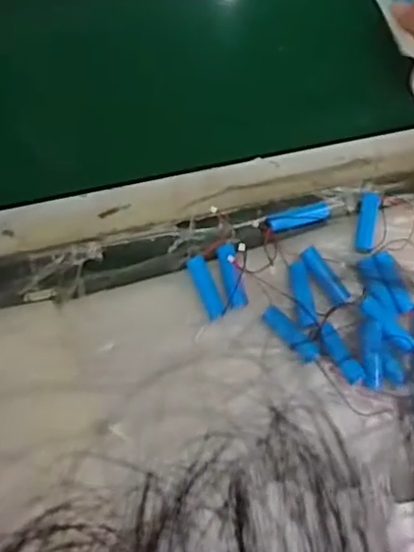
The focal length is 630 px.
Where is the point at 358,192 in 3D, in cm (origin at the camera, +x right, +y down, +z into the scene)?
(12.6, -6.9, 51.3)

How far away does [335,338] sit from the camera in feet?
1.527

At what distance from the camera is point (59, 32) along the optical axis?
0.734 metres

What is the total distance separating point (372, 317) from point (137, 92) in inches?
19.36

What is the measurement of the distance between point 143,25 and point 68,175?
21.5 cm

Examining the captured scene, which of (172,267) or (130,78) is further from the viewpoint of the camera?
(130,78)

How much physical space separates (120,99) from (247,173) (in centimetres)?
34.8

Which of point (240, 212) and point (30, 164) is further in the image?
point (30, 164)

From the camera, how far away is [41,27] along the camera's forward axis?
2.354ft

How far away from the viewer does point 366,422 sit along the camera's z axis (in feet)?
1.506

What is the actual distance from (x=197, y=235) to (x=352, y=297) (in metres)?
0.132

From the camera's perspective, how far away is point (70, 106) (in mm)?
779

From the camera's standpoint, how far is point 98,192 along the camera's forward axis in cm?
52.4

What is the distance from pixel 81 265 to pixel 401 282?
0.250 meters

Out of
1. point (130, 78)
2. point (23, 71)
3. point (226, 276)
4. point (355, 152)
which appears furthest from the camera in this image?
point (130, 78)

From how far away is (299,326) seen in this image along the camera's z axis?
478 millimetres

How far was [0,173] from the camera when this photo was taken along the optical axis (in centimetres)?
75.2

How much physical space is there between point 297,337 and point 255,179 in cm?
13.7

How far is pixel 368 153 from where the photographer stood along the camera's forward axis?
54.0 centimetres

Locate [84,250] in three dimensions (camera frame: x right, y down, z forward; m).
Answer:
(-0.097, -0.021, 0.503)

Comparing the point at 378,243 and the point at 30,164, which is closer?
the point at 378,243

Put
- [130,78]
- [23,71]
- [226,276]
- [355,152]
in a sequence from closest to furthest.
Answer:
[226,276]
[355,152]
[23,71]
[130,78]

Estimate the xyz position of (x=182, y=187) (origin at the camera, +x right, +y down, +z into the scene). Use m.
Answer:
(-0.020, -0.074, 0.521)
